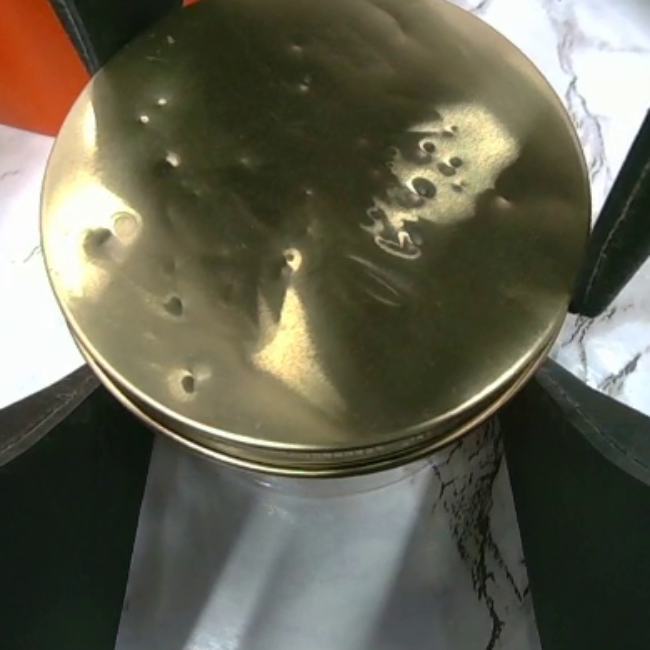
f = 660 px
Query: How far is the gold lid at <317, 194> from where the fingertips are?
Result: 2.4 inches.
